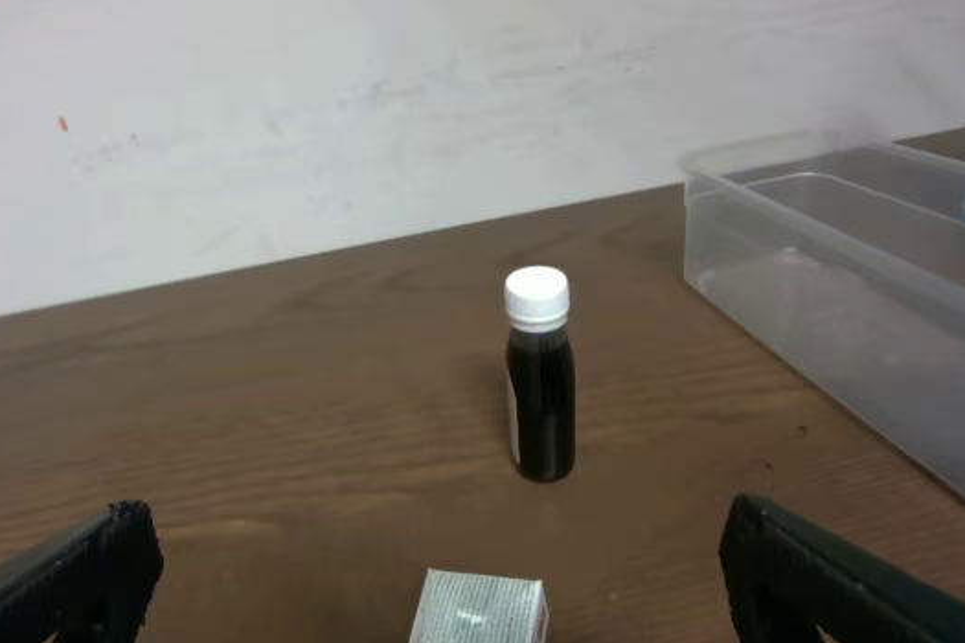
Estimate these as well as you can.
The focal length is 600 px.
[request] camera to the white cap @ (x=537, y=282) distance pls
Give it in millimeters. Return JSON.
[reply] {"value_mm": 279}
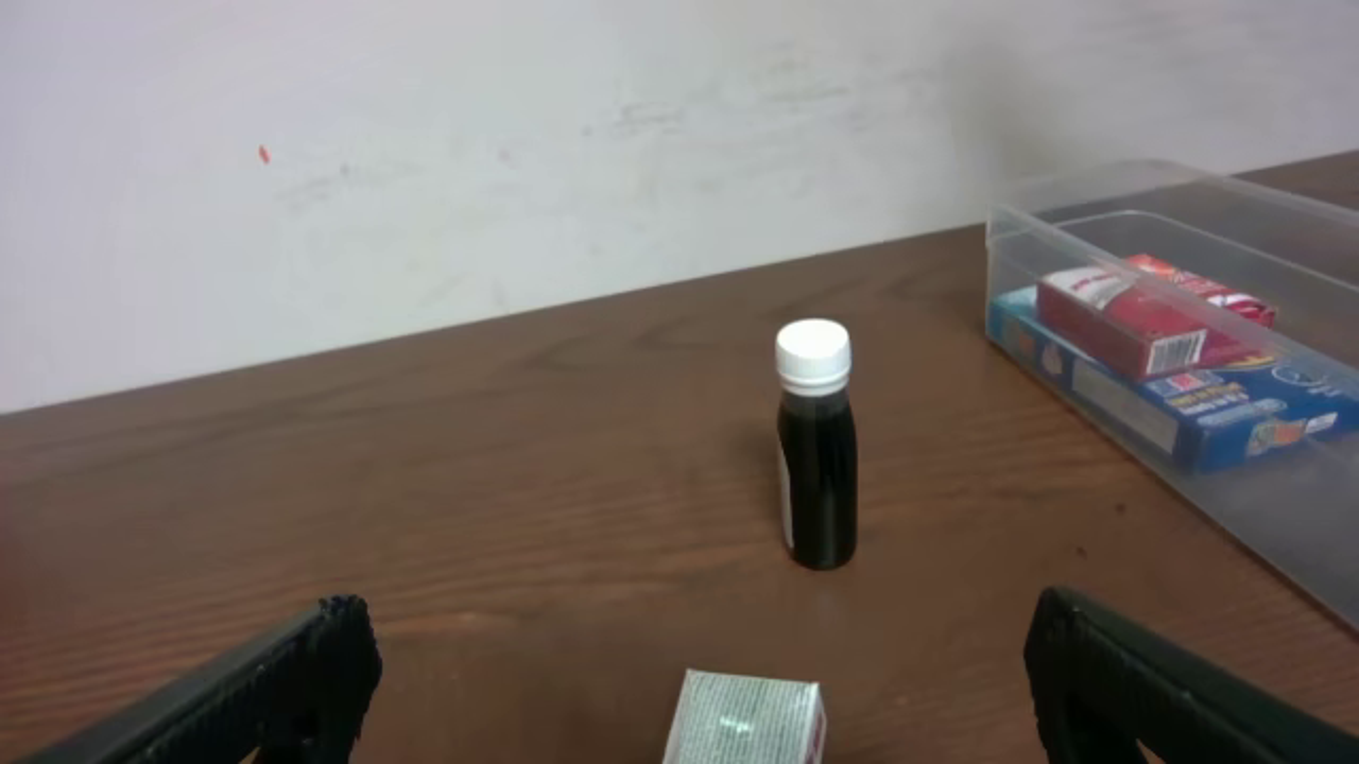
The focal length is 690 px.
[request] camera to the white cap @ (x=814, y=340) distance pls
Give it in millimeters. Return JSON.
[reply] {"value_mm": 277}
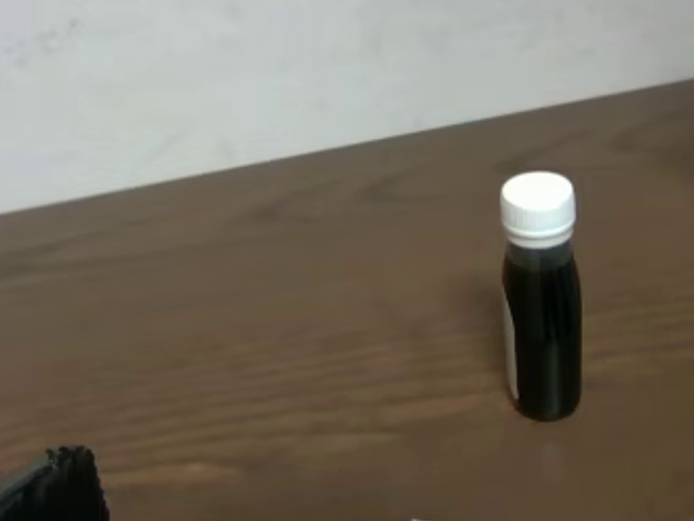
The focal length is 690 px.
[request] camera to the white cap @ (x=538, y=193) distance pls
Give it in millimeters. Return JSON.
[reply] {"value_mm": 277}
